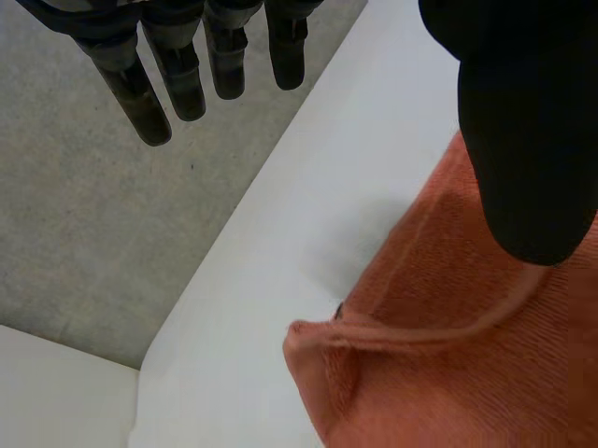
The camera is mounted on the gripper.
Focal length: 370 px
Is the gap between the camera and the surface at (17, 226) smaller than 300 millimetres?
No

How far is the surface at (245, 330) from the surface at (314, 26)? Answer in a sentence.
Measured in 3D, the distance from the surface at (245, 330) to the surface at (314, 26) is 522 millimetres.

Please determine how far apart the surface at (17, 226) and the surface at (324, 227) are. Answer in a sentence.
In the real scene, the surface at (17, 226) and the surface at (324, 227) are separated by 482 millimetres, point to point.

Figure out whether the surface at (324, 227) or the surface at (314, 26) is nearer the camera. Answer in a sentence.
In the depth comparison of the surface at (314, 26) and the surface at (324, 227), the closer one is the surface at (324, 227).

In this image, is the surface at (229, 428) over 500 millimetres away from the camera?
No

